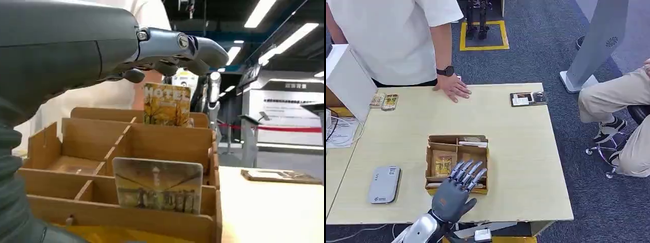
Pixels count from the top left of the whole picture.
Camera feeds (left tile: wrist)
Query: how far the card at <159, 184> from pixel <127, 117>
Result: The distance is about 17.4 centimetres.
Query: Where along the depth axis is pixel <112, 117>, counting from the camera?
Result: Maybe 30.1 centimetres.
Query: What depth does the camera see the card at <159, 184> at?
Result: Maybe 13.3 centimetres.
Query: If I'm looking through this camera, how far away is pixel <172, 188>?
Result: That's 13.3 centimetres.
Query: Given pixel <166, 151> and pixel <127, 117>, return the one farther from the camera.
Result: Pixel <127, 117> is farther.
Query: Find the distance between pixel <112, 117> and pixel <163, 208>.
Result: Roughly 18.5 centimetres in a straight line.
